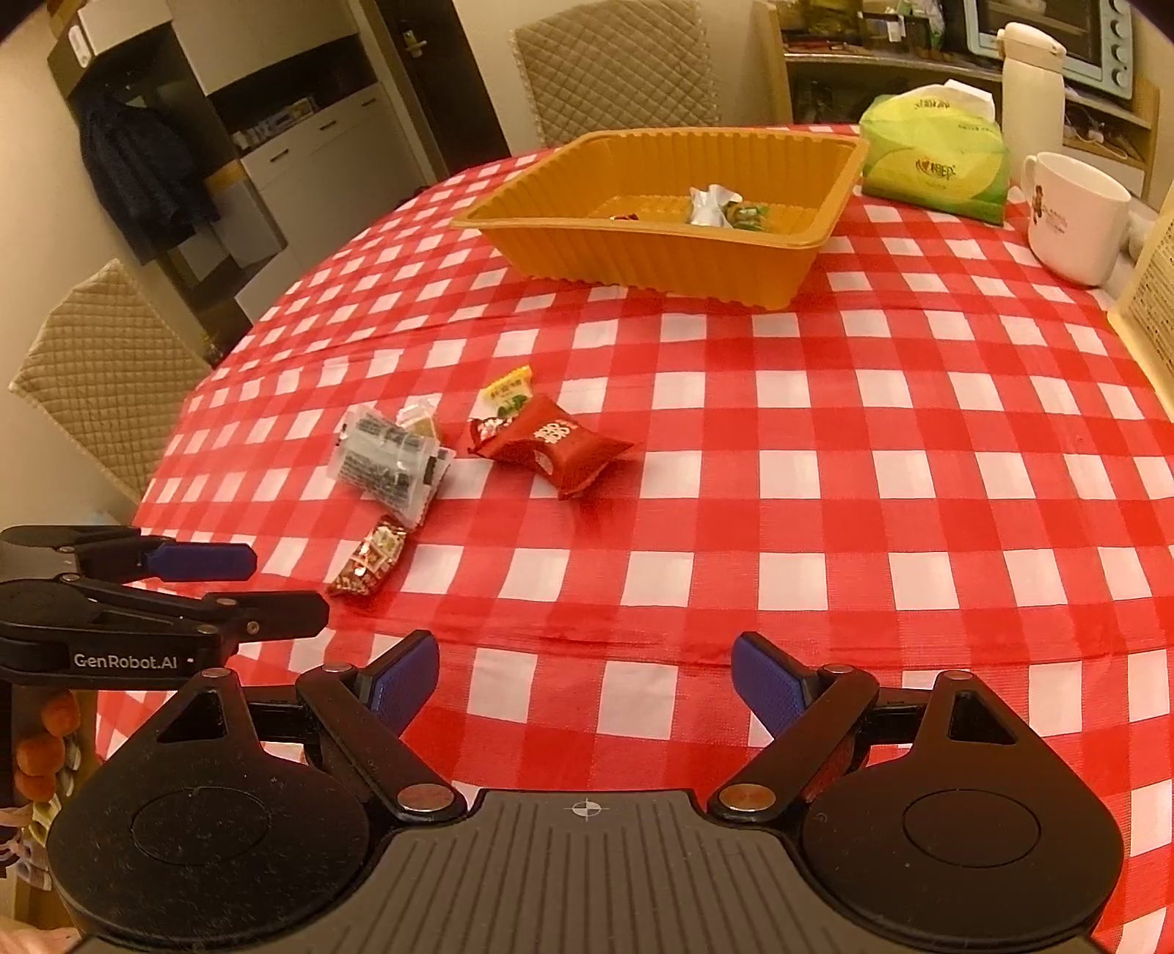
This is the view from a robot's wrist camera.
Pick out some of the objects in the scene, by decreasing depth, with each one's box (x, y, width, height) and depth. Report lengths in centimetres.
beige quilted chair: [512, 0, 208, 146], 91.8 cm
orange plastic basket: [453, 128, 416, 182], 45.5 cm
clear plastic snack packet: [395, 398, 45, 43], 33.1 cm
yellow candy packet: [480, 365, 53, 54], 30.2 cm
green tissue pack: [861, 86, 149, 139], 29.8 cm
clear plastic snack packet: [328, 408, 126, 122], 27.0 cm
brown wrapped candy: [327, 515, 80, 82], 25.1 cm
brown wrapped candy: [470, 395, 163, 104], 24.9 cm

